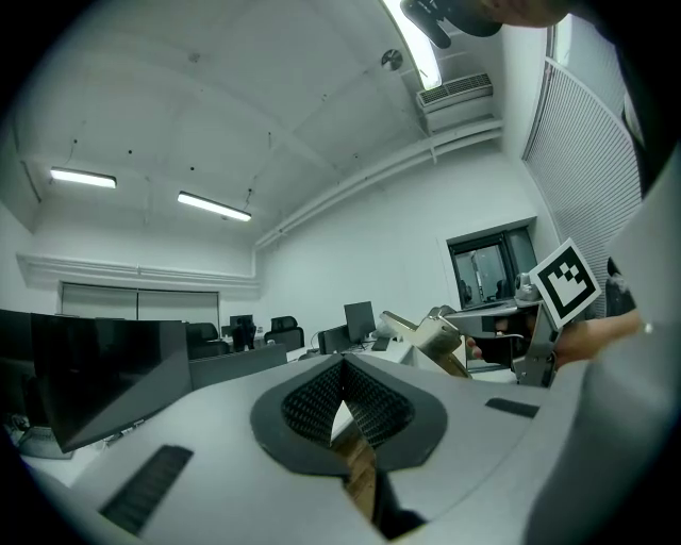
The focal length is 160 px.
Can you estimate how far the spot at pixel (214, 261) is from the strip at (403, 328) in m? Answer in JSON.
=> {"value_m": 4.03}
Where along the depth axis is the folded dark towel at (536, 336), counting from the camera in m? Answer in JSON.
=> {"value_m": null}
